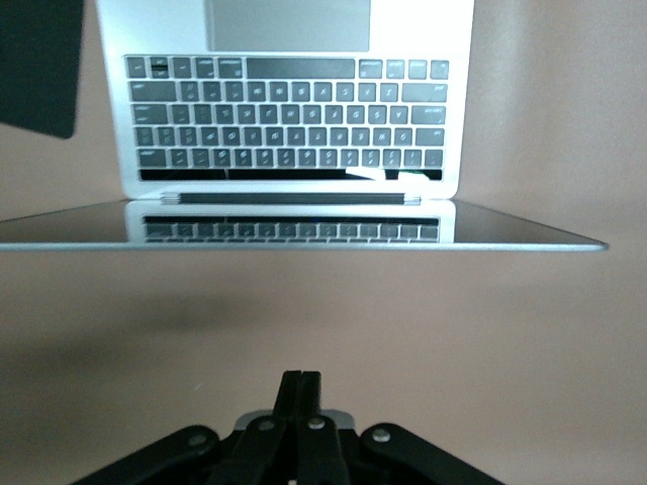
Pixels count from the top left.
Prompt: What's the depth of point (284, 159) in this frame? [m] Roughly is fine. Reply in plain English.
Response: The depth of point (284, 159) is 0.34 m.

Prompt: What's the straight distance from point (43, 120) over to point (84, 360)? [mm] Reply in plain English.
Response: Going straight from point (43, 120) to point (84, 360) covers 234 mm.

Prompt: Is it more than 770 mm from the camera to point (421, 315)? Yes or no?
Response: no

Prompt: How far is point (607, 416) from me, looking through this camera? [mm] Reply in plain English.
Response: Point (607, 416) sits 430 mm from the camera.

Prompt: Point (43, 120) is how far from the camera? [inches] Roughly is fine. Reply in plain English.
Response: In camera coordinates, point (43, 120) has a depth of 13 in.

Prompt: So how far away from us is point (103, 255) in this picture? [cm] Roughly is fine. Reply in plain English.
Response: From the viewpoint of this photo, point (103, 255) is 37 cm away.

